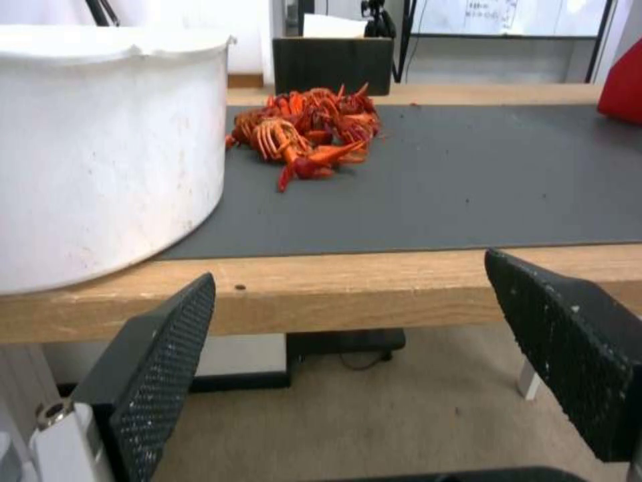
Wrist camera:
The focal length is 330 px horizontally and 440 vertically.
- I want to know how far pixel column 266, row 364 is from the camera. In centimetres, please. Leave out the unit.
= 109.3
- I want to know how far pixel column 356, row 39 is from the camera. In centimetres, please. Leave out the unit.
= 60.2
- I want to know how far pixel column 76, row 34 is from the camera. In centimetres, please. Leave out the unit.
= 28.5
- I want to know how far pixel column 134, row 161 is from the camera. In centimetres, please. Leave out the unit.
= 16.6
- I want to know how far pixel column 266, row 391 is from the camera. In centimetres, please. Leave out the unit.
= 110.3
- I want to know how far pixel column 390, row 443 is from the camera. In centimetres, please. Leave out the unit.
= 96.9
